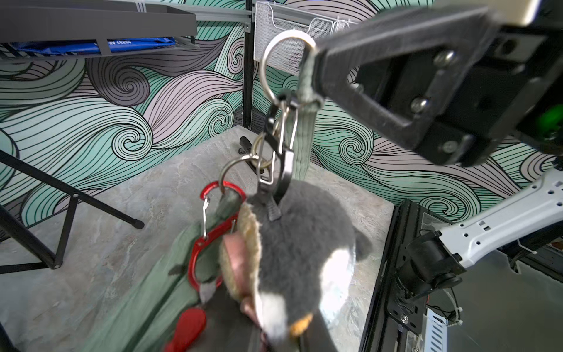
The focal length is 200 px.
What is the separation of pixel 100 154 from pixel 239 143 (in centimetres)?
42.6

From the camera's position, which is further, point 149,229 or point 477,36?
point 149,229

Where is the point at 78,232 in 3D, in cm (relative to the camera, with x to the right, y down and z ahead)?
(-45.7, 11.3, 45.1)

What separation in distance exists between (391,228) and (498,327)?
27.5 centimetres

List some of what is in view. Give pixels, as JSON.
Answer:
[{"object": "red carabiner", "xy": [210, 237]}, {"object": "metal ring", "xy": [286, 57]}, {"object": "silver clip", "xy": [280, 152]}, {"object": "grey-and-white penguin plush", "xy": [304, 244]}, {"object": "tan plush", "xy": [240, 253]}]

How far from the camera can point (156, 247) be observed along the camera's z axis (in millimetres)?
453

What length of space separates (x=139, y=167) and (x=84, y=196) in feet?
0.929

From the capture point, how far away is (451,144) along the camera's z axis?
115 millimetres

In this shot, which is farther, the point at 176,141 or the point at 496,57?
the point at 176,141

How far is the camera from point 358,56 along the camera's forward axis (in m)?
0.095

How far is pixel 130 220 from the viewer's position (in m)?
0.448

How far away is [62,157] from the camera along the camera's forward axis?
465 millimetres

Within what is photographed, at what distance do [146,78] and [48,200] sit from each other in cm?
36.3

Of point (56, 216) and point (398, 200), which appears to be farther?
point (398, 200)

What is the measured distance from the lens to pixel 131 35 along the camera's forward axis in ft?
1.128

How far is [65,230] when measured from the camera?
362 millimetres

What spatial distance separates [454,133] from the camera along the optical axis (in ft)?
0.372

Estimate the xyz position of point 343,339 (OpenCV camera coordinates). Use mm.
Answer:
(125, 287, 377)
